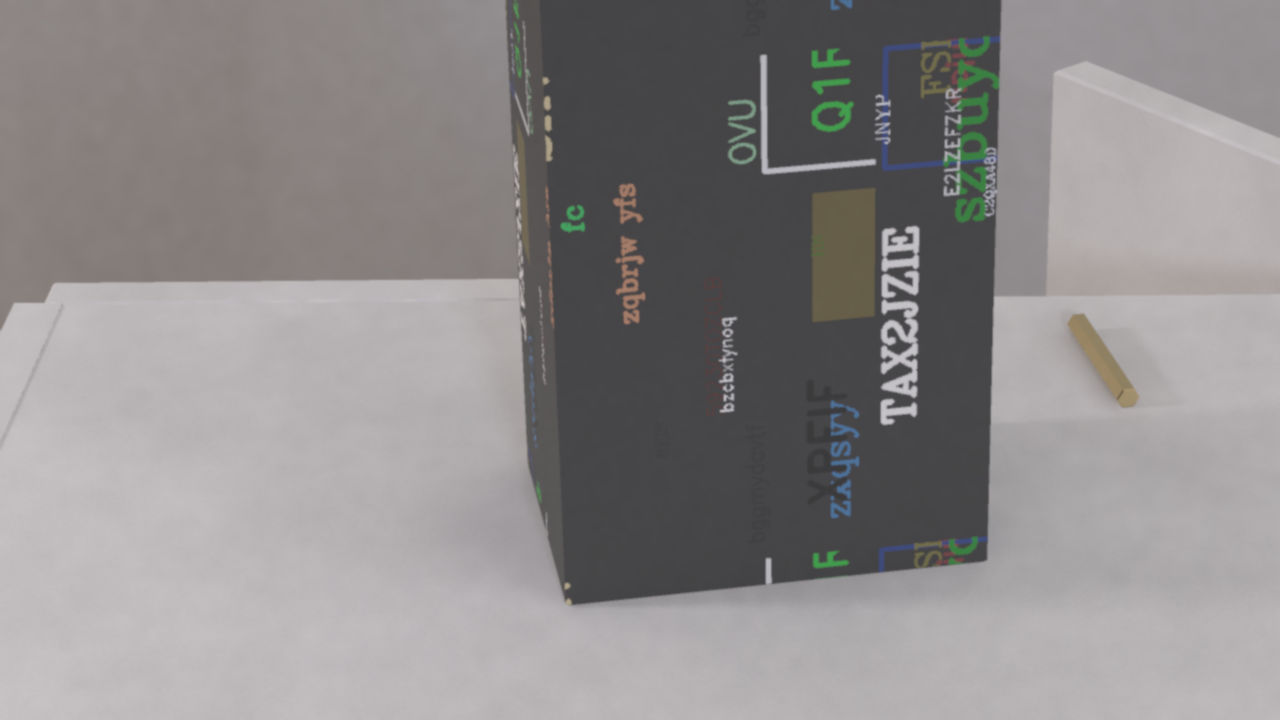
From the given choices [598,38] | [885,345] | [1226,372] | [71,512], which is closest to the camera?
[598,38]

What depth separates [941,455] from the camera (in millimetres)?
724

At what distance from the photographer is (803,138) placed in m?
0.684

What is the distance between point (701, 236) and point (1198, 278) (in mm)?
332

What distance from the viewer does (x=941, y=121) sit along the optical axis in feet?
2.255

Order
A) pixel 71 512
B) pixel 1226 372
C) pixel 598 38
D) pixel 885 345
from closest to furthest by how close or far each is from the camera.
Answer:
pixel 598 38, pixel 885 345, pixel 71 512, pixel 1226 372

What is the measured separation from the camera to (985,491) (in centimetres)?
73.0

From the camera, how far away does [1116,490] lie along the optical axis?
2.518ft

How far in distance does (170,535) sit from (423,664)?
8.7 cm

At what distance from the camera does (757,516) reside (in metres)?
0.723

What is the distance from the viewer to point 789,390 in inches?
27.97

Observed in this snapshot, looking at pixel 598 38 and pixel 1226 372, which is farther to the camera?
pixel 1226 372

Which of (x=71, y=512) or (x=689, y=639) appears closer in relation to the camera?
(x=689, y=639)

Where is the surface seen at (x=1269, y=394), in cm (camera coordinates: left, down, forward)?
(-15.8, 0.9, 80.9)

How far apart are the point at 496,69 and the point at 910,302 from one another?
2947mm

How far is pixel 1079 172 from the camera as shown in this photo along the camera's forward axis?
101.3cm

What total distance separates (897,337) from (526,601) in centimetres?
10.4

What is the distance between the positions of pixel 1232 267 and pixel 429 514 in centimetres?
31.2

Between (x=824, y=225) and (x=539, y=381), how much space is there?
3.28 inches

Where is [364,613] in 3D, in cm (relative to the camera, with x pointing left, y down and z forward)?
(6.2, 5.7, 72.6)

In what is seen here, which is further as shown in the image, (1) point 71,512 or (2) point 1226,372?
(2) point 1226,372

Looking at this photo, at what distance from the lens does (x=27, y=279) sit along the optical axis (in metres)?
3.933

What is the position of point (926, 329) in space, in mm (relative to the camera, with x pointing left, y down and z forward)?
(-63, -7, 709)
